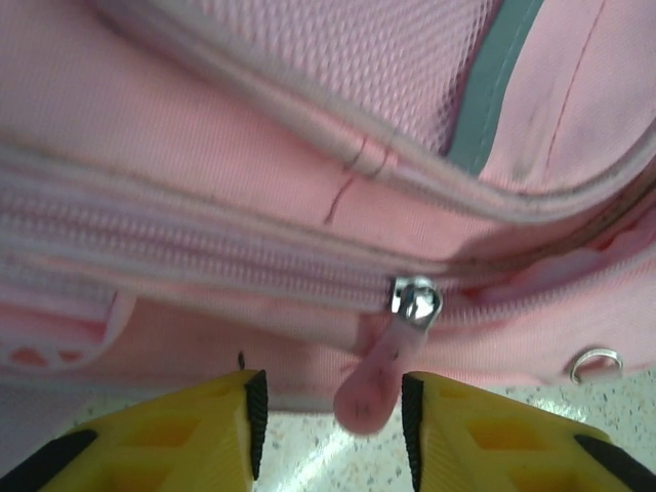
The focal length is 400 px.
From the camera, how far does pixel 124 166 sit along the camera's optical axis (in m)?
0.07

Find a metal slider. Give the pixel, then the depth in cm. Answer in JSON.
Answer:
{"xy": [412, 303], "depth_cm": 9.3}

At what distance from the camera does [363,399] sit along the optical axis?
0.09m

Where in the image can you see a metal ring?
(595,361)

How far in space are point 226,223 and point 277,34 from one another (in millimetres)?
37

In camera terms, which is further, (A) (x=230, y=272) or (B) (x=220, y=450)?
(A) (x=230, y=272)

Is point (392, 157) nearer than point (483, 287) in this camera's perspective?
Yes

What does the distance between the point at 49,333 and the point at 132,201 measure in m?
0.03

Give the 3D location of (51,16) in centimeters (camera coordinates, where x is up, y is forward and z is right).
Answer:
(3.6, 6.3, -4.4)

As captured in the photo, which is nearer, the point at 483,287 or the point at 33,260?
the point at 33,260

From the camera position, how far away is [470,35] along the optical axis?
0.249 ft

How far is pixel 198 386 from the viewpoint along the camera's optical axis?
80mm

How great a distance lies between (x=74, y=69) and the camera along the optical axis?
0.07 metres

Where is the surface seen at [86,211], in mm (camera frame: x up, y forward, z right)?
(6, 73, -45)

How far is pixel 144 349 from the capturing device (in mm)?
95

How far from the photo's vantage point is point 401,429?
0.524ft

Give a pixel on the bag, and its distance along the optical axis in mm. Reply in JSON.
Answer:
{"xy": [257, 123], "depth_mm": 76}

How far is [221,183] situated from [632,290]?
0.10m

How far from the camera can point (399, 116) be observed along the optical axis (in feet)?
0.24
